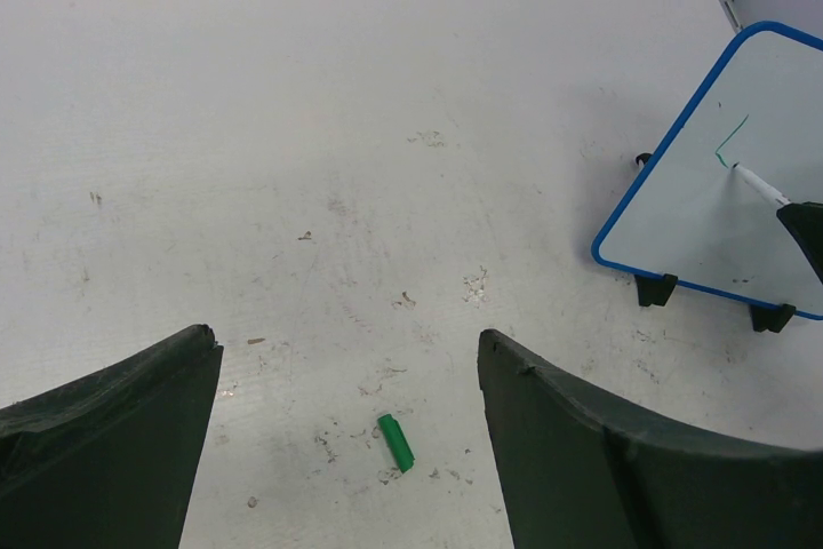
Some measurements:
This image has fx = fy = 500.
Centring the white marker seen at 766,191 horizontally in the photo means moving it to the left.
Vertical direction in the photo, the white marker seen at 766,191 to the green marker seen at 390,426: down.
The horizontal direction the green marker seen at 390,426 must move in the image to reach the white marker seen at 766,191 is right.
